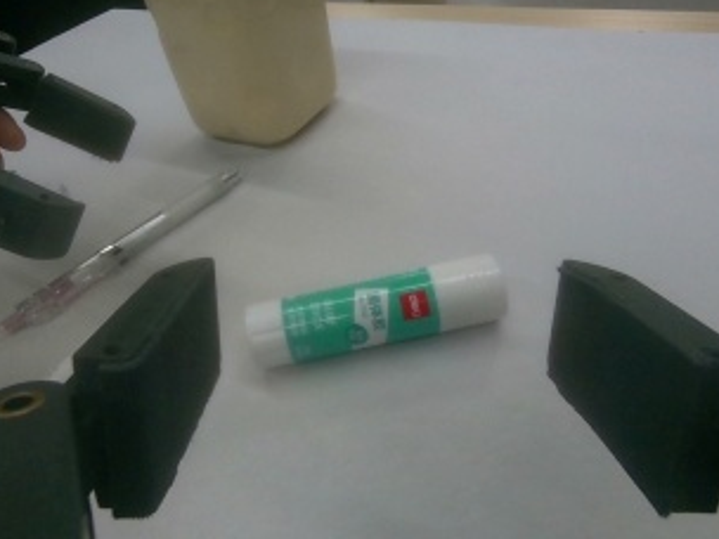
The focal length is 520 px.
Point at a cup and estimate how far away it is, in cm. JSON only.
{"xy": [240, 48], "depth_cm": 28.1}
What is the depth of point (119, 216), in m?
0.30
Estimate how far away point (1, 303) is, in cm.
26.1
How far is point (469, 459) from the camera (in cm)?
16.4
